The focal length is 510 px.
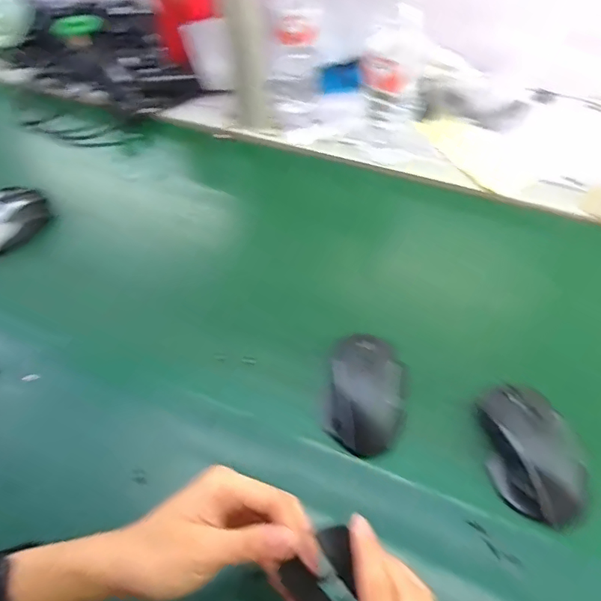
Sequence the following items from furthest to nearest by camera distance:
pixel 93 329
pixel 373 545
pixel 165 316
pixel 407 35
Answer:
pixel 165 316
pixel 93 329
pixel 407 35
pixel 373 545

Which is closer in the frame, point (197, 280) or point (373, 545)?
point (373, 545)

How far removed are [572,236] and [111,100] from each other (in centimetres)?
76.0

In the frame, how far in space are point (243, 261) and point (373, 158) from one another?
0.263 m

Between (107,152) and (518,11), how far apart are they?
0.681 meters

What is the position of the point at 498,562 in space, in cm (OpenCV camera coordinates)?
(15.1, 19.9, 39.2)

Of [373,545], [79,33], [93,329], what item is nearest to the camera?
[373,545]

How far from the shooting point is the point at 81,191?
2.297 feet

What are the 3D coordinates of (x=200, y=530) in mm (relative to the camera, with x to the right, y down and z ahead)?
(-58, 133, 298)

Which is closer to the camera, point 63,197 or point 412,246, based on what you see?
point 63,197

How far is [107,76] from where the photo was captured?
80.0 centimetres

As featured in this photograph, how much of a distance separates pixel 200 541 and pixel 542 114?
0.802m

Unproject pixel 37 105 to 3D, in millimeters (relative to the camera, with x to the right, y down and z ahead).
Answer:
(-437, -323, 838)

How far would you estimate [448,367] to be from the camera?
905 mm

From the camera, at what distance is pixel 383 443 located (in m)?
0.451

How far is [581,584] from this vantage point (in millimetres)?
382

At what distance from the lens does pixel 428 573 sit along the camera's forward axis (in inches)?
15.00

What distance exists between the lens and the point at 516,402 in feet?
1.447

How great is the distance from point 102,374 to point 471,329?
606 mm

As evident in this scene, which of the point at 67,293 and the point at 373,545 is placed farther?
the point at 67,293

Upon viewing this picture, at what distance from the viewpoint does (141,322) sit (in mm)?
721

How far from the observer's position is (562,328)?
0.836 metres

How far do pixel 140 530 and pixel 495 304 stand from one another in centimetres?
73.3
